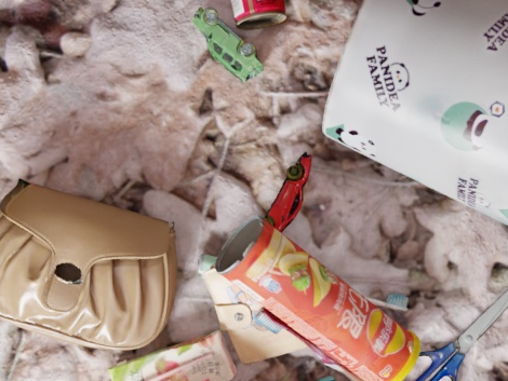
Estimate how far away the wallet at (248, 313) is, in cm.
101.8
